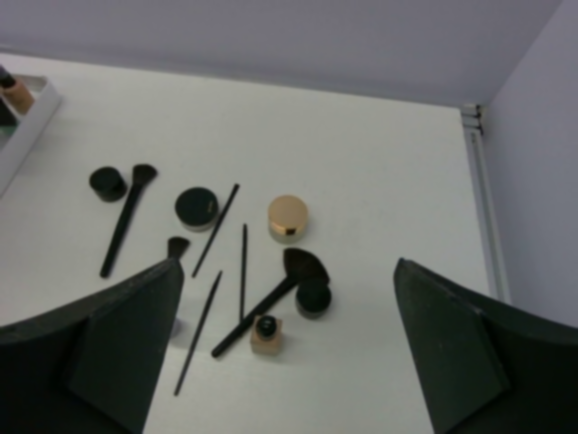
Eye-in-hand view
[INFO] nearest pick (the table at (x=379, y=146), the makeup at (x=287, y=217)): the makeup
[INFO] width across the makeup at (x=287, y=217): 0.06 m
